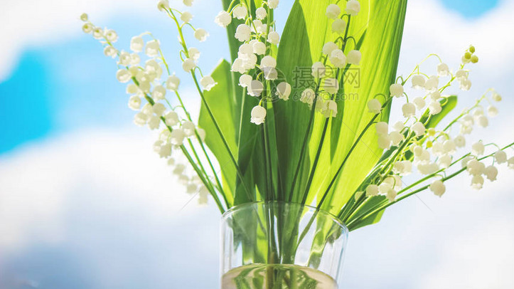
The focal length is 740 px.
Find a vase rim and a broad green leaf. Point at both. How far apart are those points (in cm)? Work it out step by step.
Vase rim: pixel (289, 203), depth ≈ 35.4 cm
Broad green leaf: pixel (372, 80), depth ≈ 39.4 cm
Offset across the image ≈ 7.3 cm
Depth offset = 39.4 − 35.4 = 4.0 cm
Total distance = √(offset across the image² + depth offset²) = √(7.3² + 4.0²) = 8.3 cm
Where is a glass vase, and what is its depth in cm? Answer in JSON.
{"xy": [281, 247], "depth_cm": 35.4}
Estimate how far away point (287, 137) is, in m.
0.379
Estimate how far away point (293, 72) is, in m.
0.385
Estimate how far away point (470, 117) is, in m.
0.414
